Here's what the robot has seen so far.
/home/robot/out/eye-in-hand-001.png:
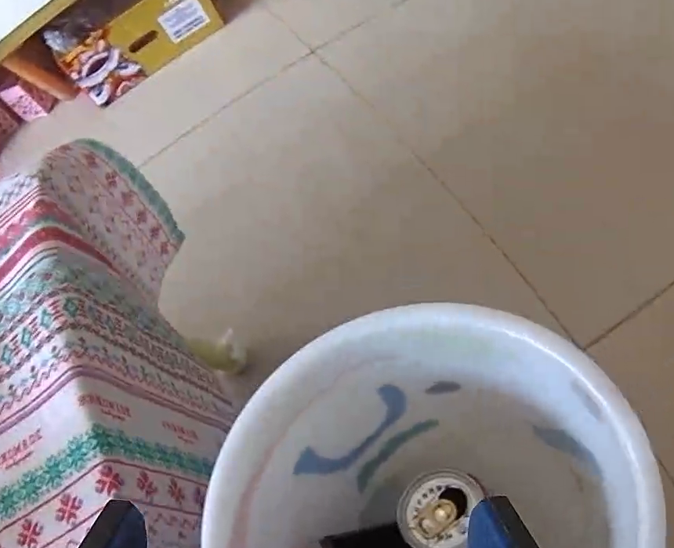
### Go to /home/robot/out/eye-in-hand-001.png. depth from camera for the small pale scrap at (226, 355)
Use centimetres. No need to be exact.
57 cm.

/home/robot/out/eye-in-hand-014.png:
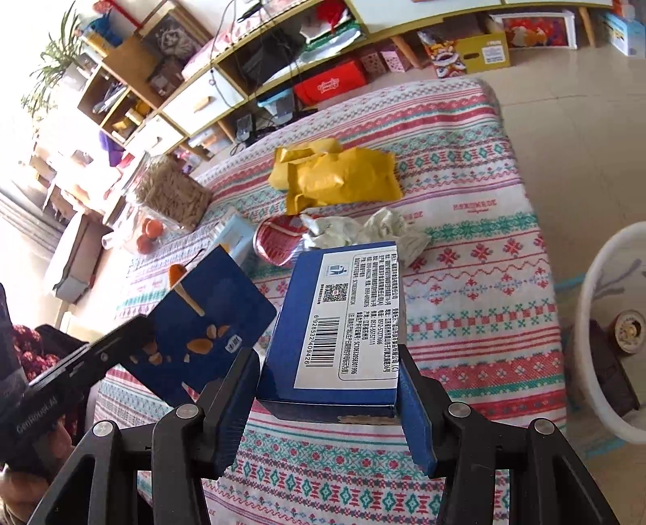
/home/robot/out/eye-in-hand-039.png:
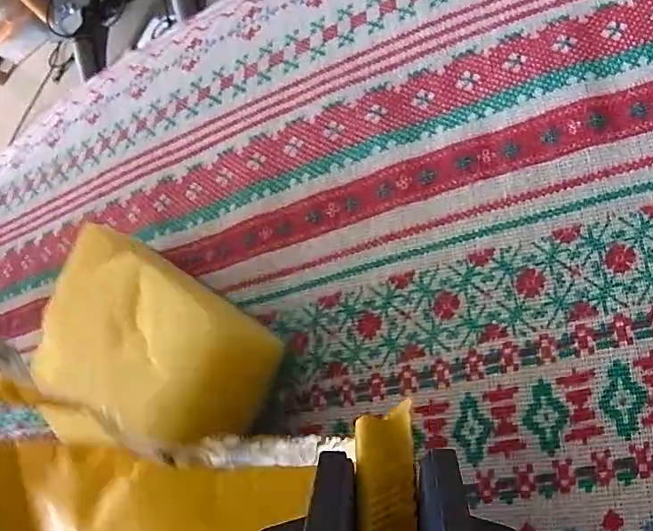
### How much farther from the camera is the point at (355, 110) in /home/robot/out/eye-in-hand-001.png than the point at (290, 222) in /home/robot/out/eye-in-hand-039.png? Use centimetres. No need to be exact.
58 cm.

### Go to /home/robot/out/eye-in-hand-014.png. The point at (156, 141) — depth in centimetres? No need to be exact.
111 cm.

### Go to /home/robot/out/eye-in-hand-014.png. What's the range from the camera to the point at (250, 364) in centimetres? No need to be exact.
10 cm.

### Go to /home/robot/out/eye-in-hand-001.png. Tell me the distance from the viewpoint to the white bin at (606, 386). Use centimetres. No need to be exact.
19 cm.

